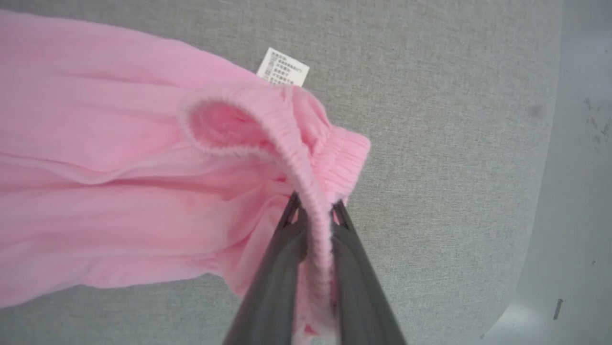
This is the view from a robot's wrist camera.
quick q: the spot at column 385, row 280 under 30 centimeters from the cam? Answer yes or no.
Yes
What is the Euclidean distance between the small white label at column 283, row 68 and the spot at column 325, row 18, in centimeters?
4.0 centimeters
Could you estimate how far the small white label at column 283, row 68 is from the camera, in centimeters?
14.0 centimeters
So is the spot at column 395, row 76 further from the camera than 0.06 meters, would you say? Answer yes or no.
Yes
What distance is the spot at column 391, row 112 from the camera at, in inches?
6.2 inches
